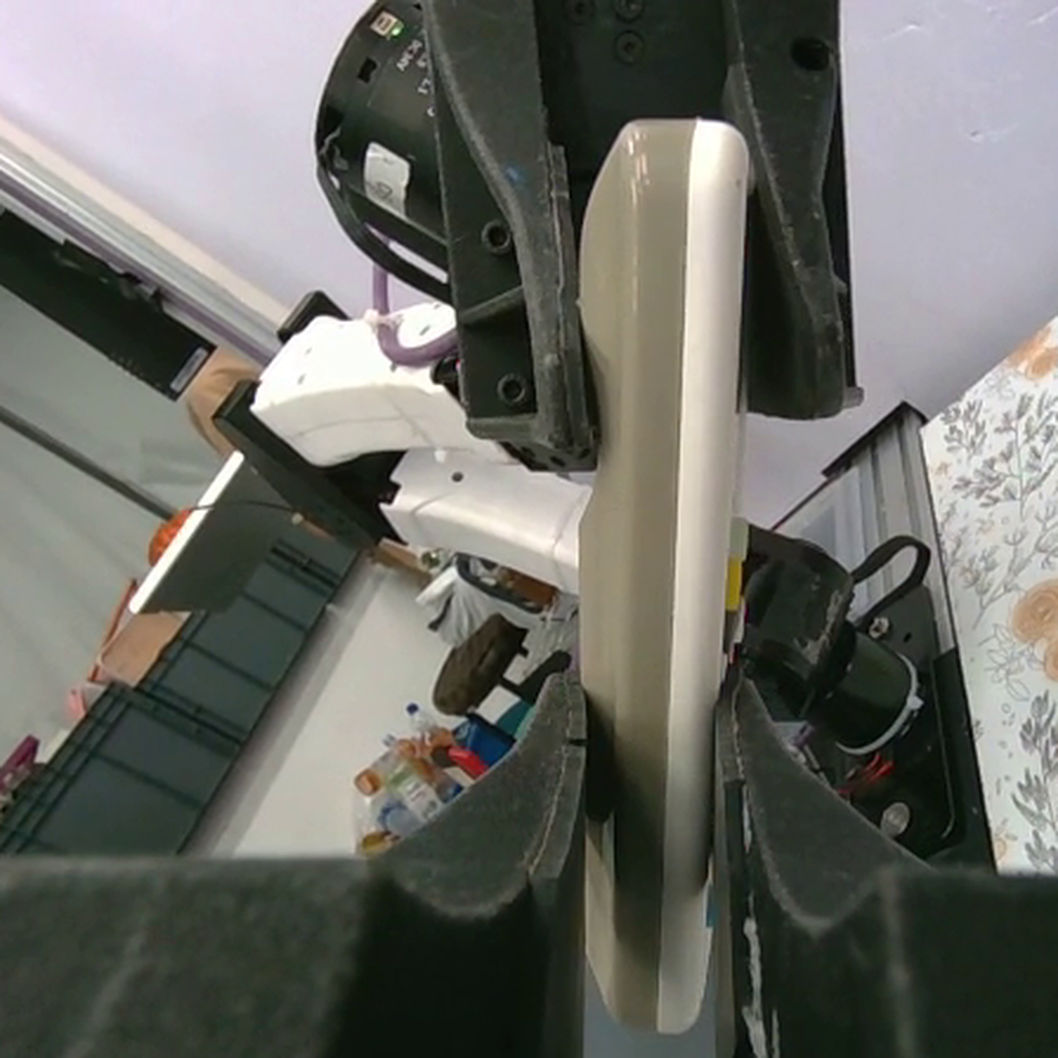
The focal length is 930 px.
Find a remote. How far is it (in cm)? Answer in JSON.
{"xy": [664, 355], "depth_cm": 11.1}
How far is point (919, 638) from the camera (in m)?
0.571
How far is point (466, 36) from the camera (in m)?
0.162
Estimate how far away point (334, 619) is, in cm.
265.0
